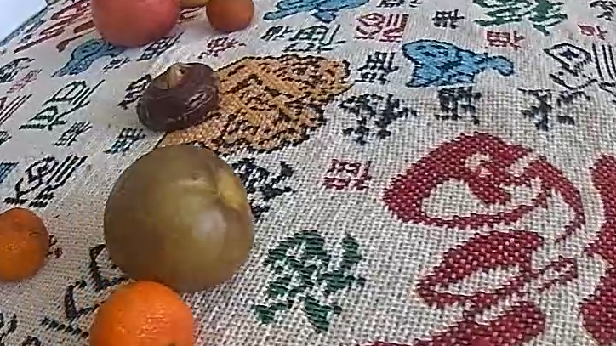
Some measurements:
Question: In which direction, left or right, would the dark wrinkled fruit at (179,98) need to slide to be horizontally centred in this wrist-camera image?
Answer: right

Question: Is the dark wrinkled fruit at (179,98) narrow enough to fit in the gripper, which opens to 6 cm?
Answer: Yes.

Question: To get to the green-brown round fruit at (179,217), which way along the depth axis does the small brown fruit at (230,8) move, closer to the camera or farther from it?
Answer: closer

Question: The green-brown round fruit at (179,217) is staying where it is; to get the dark wrinkled fruit at (179,98) there, must it go farther from the camera or closer to it?
Answer: closer

Question: Up or down in the image: which way must the small brown fruit at (230,8) move to reach the dark wrinkled fruit at (179,98)?
Answer: down

